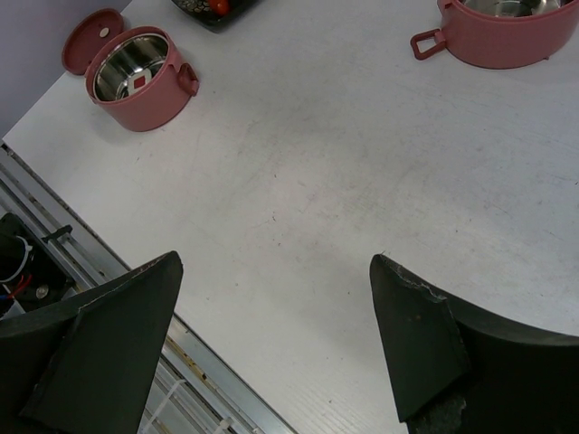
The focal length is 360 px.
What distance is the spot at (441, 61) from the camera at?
Roughly 43.4 centimetres
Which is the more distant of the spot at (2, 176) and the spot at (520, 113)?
The spot at (2, 176)
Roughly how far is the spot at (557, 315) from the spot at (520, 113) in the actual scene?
Roughly 21.4 centimetres
